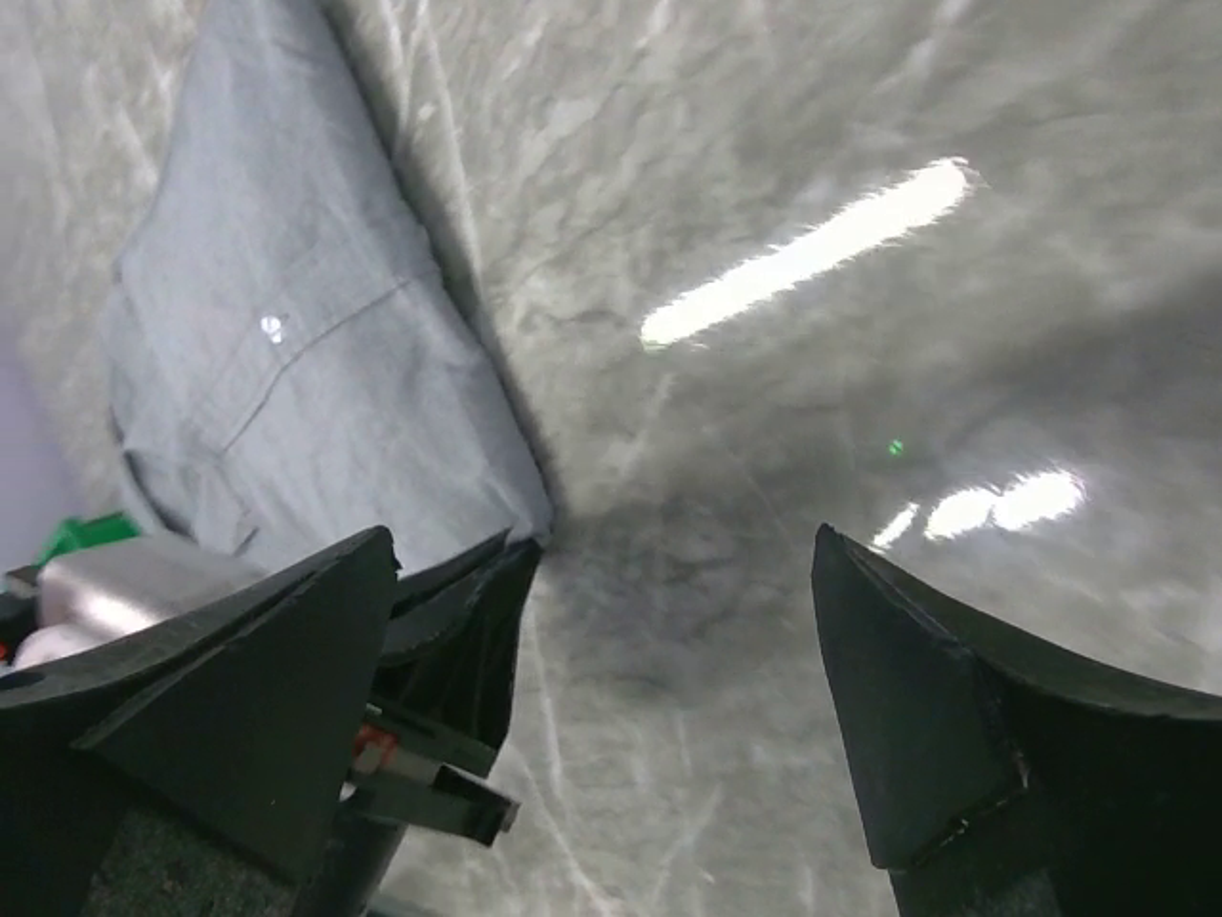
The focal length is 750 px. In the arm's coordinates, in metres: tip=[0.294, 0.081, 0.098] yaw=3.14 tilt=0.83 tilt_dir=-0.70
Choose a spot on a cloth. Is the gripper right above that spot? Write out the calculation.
Cloth: at (308, 396)
Going straight down, the gripper lands at: (810, 431)
Error right in the image: about -0.212 m
Error up in the image: about -0.022 m (measured in the arm's xy plane; from this camera angle, the point appears above the landing spot)
Image right, in the arm's axes = (cos(yaw), sin(yaw)) = (cos(3.14), sin(3.14)) = (-1.000, 0.002)
Image up, in the arm's axes = (-sin(yaw), cos(yaw)) = (-0.002, -1.000)
Move = error right * image right + error up * image up = -0.212 * (-1.000, 0.002) + (-0.022) * (-0.002, -1.000) = (0.212, 0.022) m
New position = tip + move = (0.294, 0.081) + (0.212, 0.022) = (0.506, 0.103) m
Length of the move = sqrt(0.212^2 + 0.022^2) = 0.213 m
Lined up (within 0.02 m)? 0.213 >= 0.02, so no
